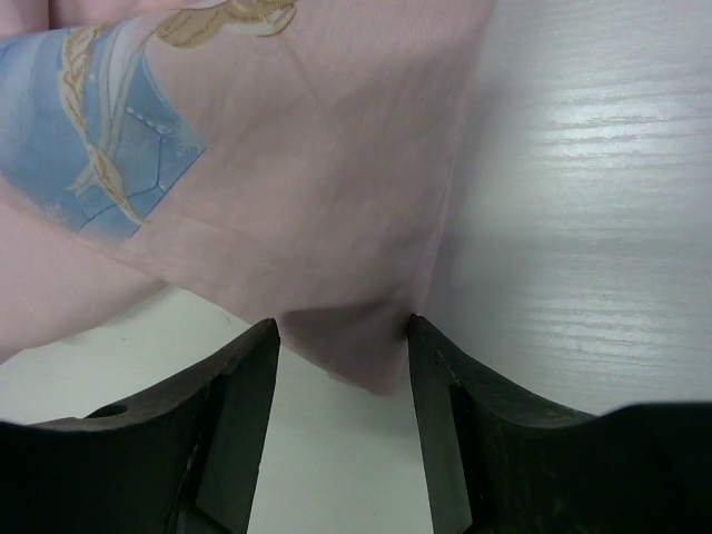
The z-distance from the camera to the point at column 625, row 129 is 12.7 centimeters.
The z-distance from the camera to the cloth at pixel column 278, row 168 is 14.4 centimeters.
The z-distance from the camera to the point at column 338, row 161 is 13.9 centimeters.
The z-distance from the camera to the point at column 355, row 353 is 15.7 centimeters.
